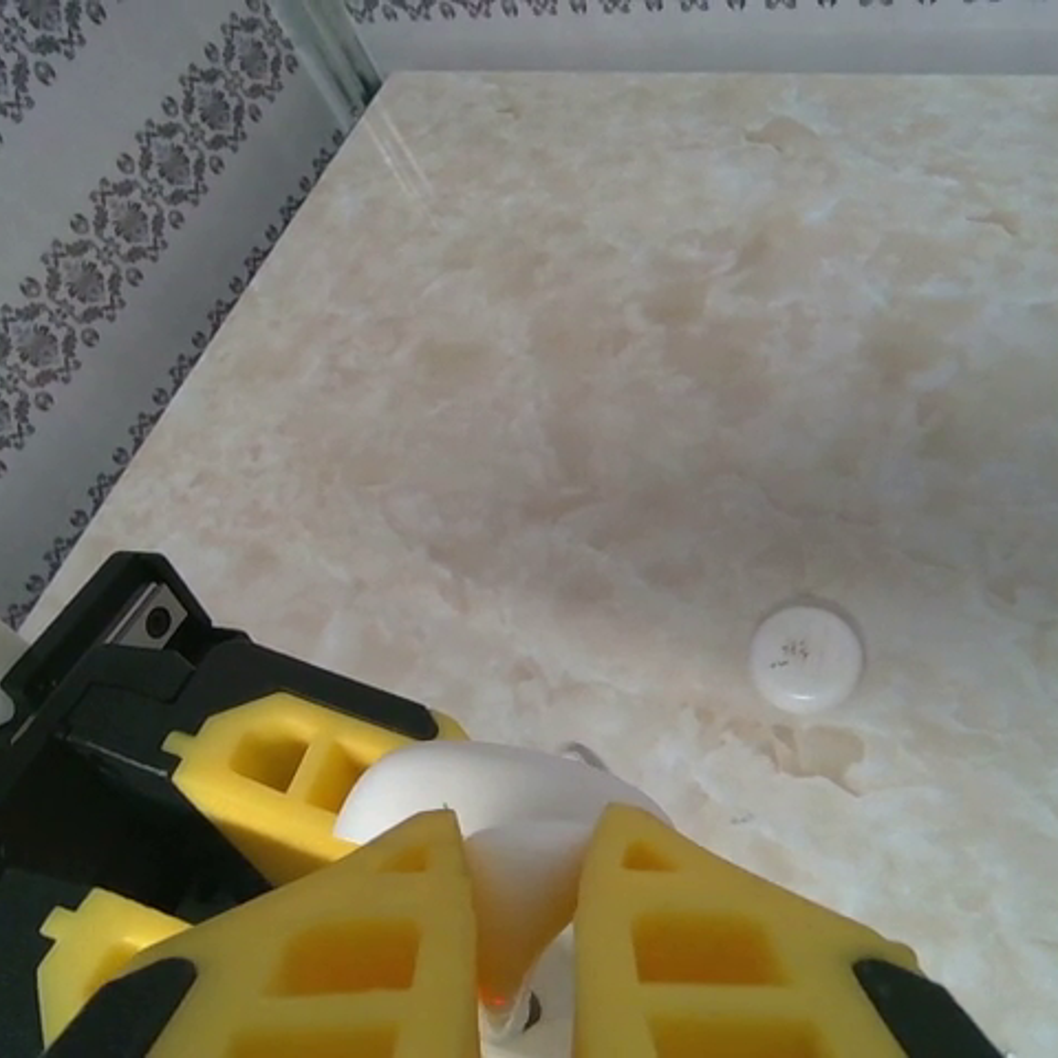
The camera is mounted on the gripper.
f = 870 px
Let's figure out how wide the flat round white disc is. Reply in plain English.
A grasp on the flat round white disc requires a jaw opening of about 1.9 inches.
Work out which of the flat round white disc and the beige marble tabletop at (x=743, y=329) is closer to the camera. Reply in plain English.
In the depth comparison of the flat round white disc and the beige marble tabletop, the closer one is the flat round white disc.
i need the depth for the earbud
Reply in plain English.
In this image, the depth of the earbud is roughly 3.4 inches.
